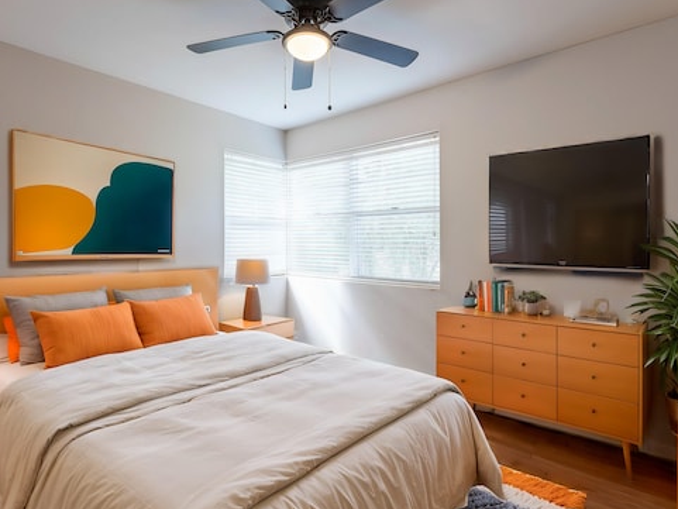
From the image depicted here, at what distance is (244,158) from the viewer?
4.33 m

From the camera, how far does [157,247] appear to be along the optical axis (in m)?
3.53

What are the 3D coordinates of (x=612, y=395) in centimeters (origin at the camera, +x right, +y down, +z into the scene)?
(158, 82, 255)

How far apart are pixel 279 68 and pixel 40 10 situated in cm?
150

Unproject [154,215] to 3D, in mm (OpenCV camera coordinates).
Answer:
(-1581, -338, 3509)

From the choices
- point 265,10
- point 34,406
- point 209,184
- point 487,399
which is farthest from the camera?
point 209,184

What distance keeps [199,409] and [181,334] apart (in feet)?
4.19

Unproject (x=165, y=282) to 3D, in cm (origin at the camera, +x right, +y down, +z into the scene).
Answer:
(-149, 24, 352)

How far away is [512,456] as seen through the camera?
2.73 m

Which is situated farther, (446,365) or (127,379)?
(446,365)

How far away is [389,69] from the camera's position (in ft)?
10.5

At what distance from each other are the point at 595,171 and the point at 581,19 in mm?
917

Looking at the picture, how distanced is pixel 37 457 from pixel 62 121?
7.97ft

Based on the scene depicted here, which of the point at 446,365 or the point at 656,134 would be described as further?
the point at 446,365

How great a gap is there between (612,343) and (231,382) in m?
2.17

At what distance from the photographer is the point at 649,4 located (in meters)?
2.46

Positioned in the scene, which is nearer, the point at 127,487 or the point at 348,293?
the point at 127,487

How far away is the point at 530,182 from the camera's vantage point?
10.1 feet

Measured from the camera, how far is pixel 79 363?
88.7 inches

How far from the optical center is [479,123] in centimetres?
339

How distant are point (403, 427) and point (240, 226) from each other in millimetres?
3079

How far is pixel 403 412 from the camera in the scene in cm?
176

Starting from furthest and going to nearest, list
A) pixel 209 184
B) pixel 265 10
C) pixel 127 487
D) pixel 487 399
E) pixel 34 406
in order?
1. pixel 209 184
2. pixel 487 399
3. pixel 265 10
4. pixel 34 406
5. pixel 127 487
